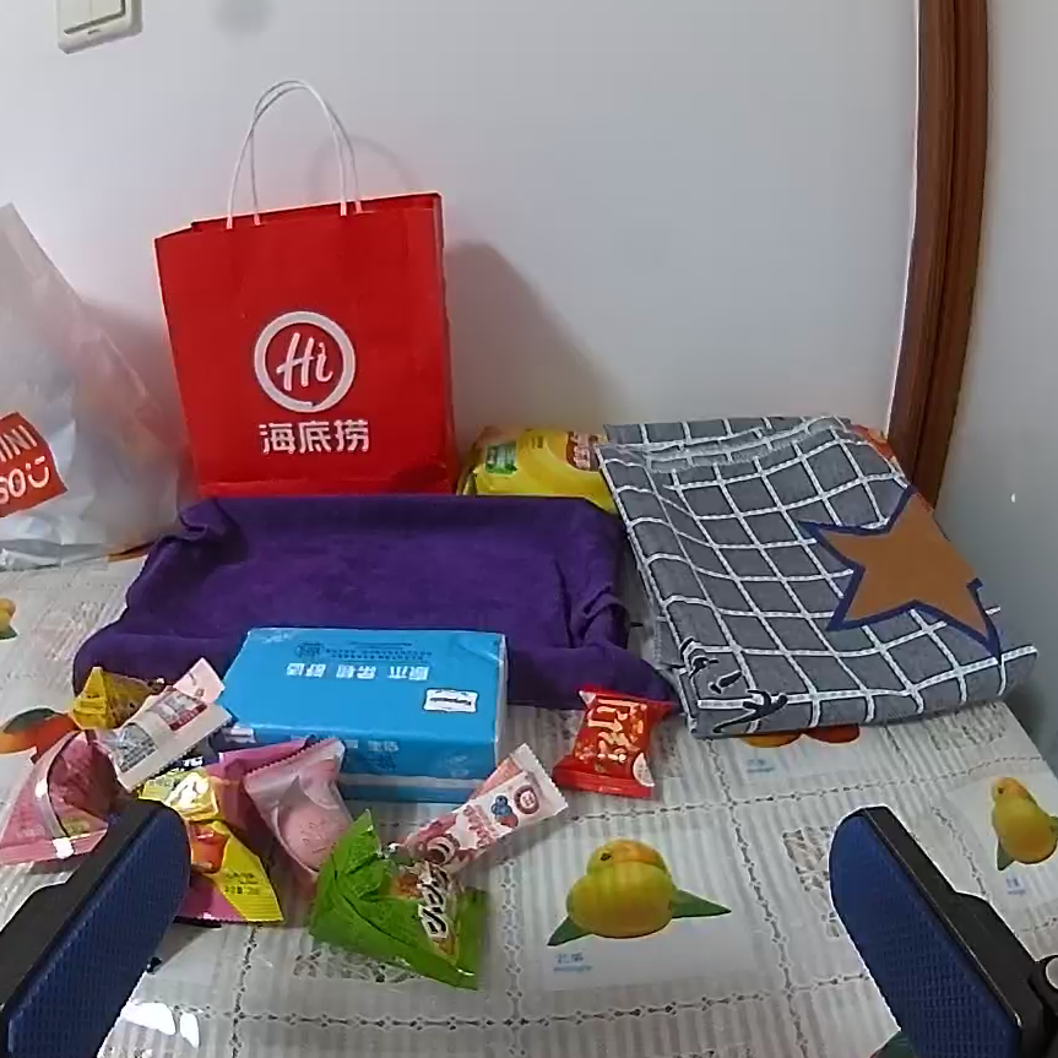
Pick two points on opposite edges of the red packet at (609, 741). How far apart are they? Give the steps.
Real span ≈ 5.6 cm
Edges: (601, 793), (617, 696)
Apparent span = √((617 - 601)² + (793 - 696)²) = 98 px
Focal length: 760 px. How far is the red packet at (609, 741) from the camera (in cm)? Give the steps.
Distance from the camera = focal length × real span / apparent span = 760 × 5.6 / 98 = 43.4 cm
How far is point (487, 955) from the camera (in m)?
0.31
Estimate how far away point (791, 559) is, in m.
0.55
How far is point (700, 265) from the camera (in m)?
0.65
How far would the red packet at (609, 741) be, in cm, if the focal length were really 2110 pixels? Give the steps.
Distance from the camera = focal length × real span / apparent span = 2110 × 5.6 / 98 = 120.6 cm
